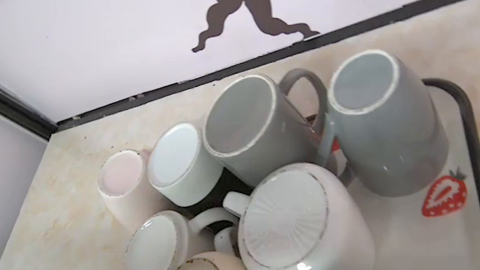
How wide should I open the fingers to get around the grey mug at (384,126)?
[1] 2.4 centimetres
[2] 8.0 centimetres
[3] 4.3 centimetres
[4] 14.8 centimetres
[2]
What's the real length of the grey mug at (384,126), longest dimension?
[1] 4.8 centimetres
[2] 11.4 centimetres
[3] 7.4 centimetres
[2]
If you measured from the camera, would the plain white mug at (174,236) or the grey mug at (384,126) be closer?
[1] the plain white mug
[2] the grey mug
[2]
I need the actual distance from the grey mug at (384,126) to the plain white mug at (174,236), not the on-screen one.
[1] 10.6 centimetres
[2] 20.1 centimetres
[2]
